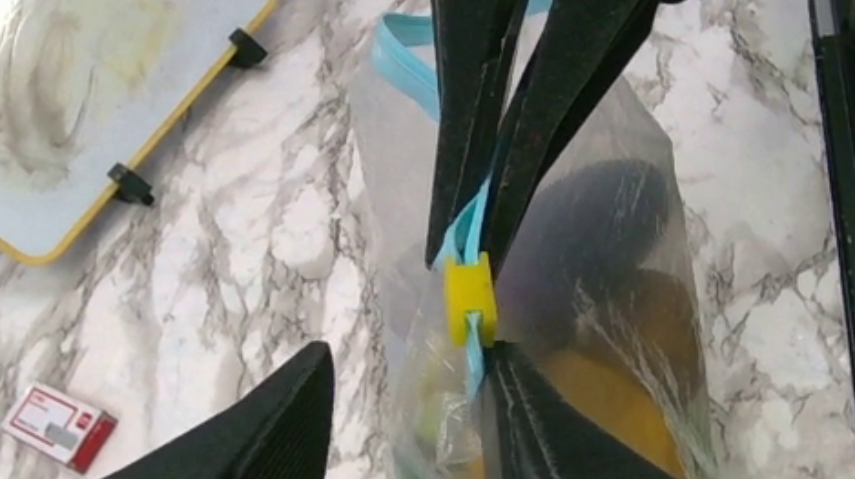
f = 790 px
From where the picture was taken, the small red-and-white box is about 494 millimetres away.
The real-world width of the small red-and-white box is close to 35 millimetres.
